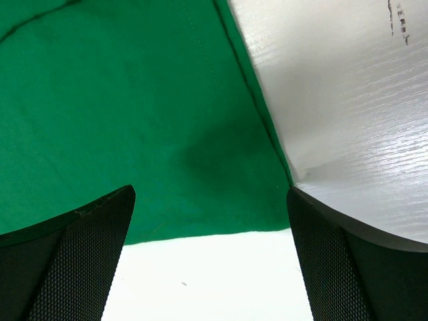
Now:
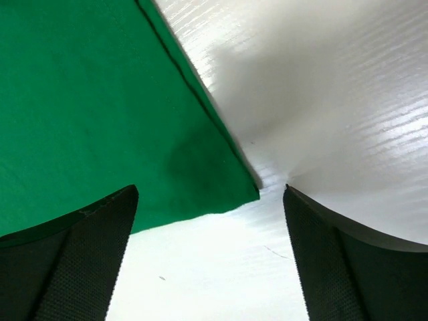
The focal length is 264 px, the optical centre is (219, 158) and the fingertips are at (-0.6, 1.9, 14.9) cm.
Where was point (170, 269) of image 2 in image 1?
[195, 277]
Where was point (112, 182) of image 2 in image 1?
[157, 189]
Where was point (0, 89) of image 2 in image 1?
[61, 86]
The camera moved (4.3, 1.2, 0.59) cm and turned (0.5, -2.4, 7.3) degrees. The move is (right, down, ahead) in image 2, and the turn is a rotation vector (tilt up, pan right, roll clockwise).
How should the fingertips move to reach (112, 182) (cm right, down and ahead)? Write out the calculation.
Match in image 1: (157, 189)
Lens distortion: small
With the camera's turn undone = (157, 189) rotated by (-0.5, 2.4, -7.3) degrees = (173, 198)
Disparity in x = 173 - 112 = 61 px
Pixels from centre = 173 - 219 = -46 px
Depth = (focal length * move right - pixels from centre * move ahead) / disparity = (264 * 4.3 - (-46) * 0.59) / 61 = (1135.2 - (-27.14)) / 61 = 1162.34 / 61 = 19.1 cm
Right of the camera = (x - centre x) * depth / focal length = (112 - 219) * 19.1 / 264 = -7.7 cm
Down from the camera = (y - centre y) * depth / focal length = (182 - 158) * 19.1 / 264 = 1.7 cm
Offset = (right, down, depth) - fingertips = (-7.7, 1.7, 19.1) - (-0.6, 1.9, 14.9) = (-7.1, -0.2, 4.2) cm
Between the fingers? no
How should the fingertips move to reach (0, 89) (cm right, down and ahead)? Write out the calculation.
Match in image 1: (61, 86)
Lens distortion: small
With the camera's turn undone = (61, 86) rotated by (-0.5, 2.4, -7.3) degrees = (68, 110)
Disparity in x = 68 - 0 = 68 px
Pixels from centre = 68 - 219 = -151 px
Depth = (focal length * move right - pixels from centre * move ahead) / disparity = (264 * 4.3 - (-151) * 0.59) / 68 = (1135.2 - (-89.09)) / 68 = 1224.29 / 68 = 18.0 cm
Right of the camera: about -15.2 cm
Down from the camera: about -4.8 cm
Offset = (right, down, depth) - fingertips = (-15.2, -4.8, 18.0) - (-0.6, 1.9, 14.9) = (-14.6, -6.7, 3.1) cm
Between the fingers? no
